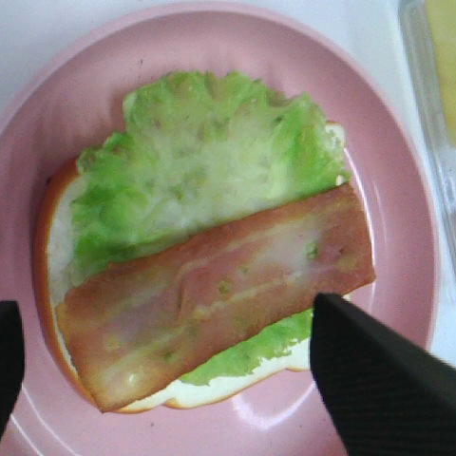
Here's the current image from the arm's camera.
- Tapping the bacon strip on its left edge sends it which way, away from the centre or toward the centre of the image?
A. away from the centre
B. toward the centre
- B.
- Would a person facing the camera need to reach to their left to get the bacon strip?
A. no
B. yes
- A.
